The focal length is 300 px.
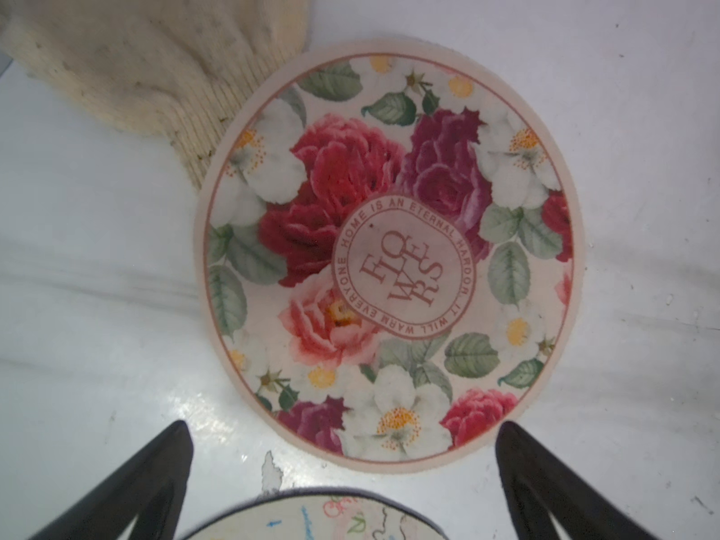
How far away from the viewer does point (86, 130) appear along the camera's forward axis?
11.3 cm

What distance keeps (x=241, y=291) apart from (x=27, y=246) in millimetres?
84

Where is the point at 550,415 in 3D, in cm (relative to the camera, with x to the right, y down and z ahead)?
(9.4, 6.8, 15.5)

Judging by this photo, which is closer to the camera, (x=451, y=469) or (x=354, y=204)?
(x=354, y=204)

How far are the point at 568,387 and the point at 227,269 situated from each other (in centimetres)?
17.0

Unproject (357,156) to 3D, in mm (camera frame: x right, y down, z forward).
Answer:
(-1, -44, 125)

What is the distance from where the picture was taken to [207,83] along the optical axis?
0.111m

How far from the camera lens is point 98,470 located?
0.121 metres

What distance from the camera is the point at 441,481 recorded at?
146 millimetres

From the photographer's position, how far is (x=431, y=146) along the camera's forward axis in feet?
0.437

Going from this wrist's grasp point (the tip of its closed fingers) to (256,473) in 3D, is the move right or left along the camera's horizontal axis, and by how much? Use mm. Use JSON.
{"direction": "left", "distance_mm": 42}

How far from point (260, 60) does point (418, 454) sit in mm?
172

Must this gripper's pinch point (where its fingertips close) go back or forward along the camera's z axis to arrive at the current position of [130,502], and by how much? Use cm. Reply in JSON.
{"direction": "back", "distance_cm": 3.0}

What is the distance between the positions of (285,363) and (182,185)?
0.081m

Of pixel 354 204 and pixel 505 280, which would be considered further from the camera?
pixel 505 280

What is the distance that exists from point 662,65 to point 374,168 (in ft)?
0.528

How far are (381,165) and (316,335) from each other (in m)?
0.073

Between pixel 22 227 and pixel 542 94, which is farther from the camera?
pixel 542 94

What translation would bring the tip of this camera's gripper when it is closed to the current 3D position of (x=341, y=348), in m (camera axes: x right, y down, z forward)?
(-0.005, -0.018, 0.036)

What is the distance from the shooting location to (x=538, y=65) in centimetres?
14.6

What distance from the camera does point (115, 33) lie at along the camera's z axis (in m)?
0.106

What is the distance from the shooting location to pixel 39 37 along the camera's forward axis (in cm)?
10.5

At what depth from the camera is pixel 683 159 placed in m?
0.162

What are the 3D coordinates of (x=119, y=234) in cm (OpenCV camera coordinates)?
(-9.6, -1.3, 11.7)

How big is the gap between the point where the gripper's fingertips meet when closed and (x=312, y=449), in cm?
4.9
